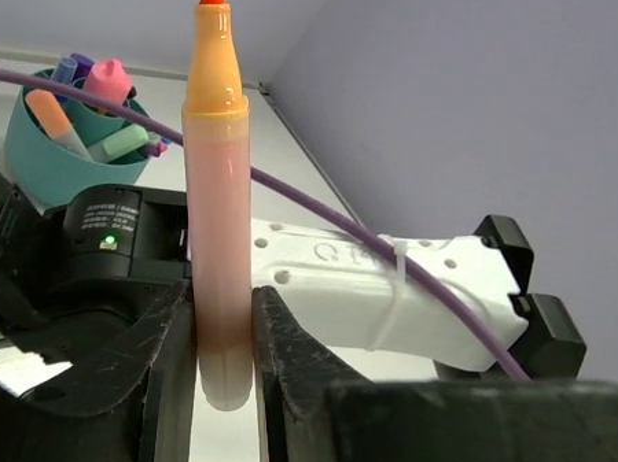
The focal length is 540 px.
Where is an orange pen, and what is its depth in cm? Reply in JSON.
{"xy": [217, 104], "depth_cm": 10.6}
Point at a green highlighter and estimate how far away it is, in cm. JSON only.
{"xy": [128, 139], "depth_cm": 53.9}
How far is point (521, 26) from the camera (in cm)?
74.9
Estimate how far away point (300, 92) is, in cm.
103.6
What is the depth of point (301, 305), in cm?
26.1
